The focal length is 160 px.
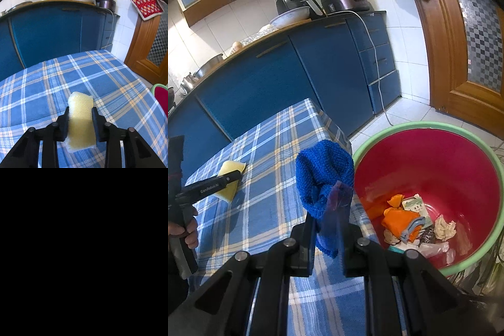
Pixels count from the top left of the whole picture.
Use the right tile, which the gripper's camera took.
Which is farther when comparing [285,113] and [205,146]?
[205,146]

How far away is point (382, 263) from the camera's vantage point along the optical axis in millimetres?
62

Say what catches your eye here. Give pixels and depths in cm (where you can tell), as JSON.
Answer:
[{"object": "blue knit cloth", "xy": [323, 178], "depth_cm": 11.5}, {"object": "small printed packet", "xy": [416, 205], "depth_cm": 37.3}, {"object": "tiled floor", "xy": [412, 111], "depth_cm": 108.9}, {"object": "bin", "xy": [495, 165]}]

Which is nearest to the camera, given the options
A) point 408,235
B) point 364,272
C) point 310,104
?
point 364,272

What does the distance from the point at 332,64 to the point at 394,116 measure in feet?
2.056

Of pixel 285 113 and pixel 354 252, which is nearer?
pixel 354 252

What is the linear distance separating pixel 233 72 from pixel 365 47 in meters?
0.775

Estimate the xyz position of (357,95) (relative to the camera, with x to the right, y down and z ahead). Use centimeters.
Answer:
(14.6, -46.2, 93.8)

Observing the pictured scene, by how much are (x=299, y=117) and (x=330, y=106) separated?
0.561 meters

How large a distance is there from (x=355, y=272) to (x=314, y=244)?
31mm

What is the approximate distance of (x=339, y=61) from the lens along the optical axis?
28.74 inches

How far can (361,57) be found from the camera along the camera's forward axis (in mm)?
797

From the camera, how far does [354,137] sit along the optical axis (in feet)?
3.563

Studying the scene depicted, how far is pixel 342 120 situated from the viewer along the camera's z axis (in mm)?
952

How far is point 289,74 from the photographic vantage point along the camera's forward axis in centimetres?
61.1

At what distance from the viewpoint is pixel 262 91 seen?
0.574 m

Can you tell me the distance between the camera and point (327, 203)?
101mm

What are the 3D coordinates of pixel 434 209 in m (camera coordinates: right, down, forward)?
(0.264, 0.109, 0.354)
